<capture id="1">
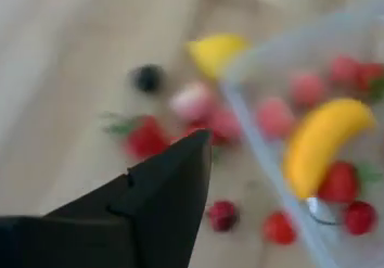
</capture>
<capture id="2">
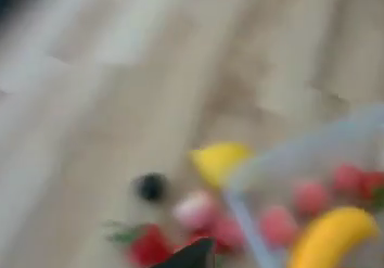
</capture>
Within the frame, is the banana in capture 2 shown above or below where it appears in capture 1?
Below
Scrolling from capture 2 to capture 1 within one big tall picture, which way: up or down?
Down
